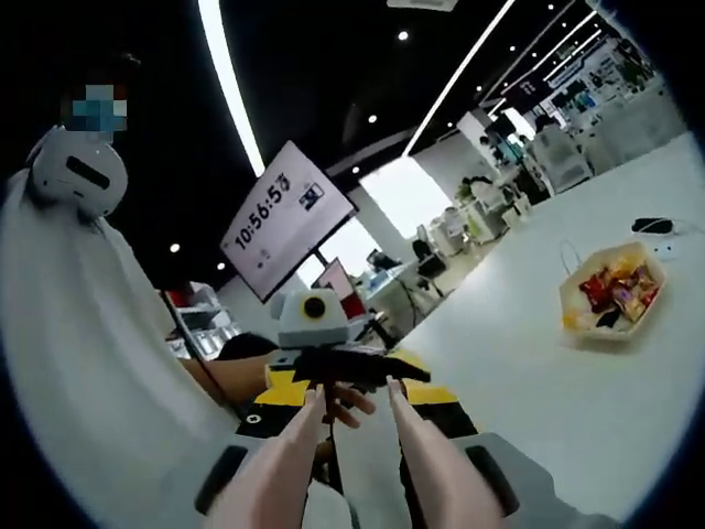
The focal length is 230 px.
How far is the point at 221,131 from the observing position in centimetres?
196.8

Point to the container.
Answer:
[611, 294]

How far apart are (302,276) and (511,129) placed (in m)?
4.736

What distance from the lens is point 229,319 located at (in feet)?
10.759

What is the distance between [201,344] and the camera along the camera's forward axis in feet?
6.126

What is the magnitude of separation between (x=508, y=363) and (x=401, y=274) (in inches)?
78.39

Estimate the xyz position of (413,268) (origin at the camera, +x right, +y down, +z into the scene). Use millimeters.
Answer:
(590, -55, 2385)

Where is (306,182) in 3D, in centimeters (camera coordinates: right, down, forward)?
(-16.7, -30.4, 72.5)

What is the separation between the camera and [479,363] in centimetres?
36.2

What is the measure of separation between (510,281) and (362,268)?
453.1 cm

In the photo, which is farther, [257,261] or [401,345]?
[257,261]

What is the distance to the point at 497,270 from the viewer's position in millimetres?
644

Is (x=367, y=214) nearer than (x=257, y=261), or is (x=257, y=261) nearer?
(x=257, y=261)

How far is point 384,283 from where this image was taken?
2322 mm

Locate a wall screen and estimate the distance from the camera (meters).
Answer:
(283,215), 0.795 meters

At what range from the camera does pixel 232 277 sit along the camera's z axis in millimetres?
4449

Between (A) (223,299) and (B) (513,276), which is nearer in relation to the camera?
(B) (513,276)

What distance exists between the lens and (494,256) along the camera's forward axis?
768 millimetres

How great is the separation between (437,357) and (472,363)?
0.116 meters
